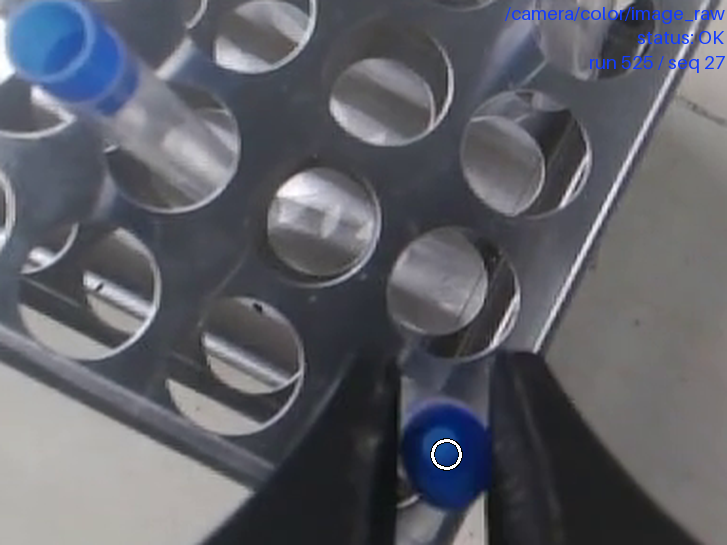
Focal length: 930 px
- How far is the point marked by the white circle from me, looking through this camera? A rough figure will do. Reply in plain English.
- Roughly 109 mm.
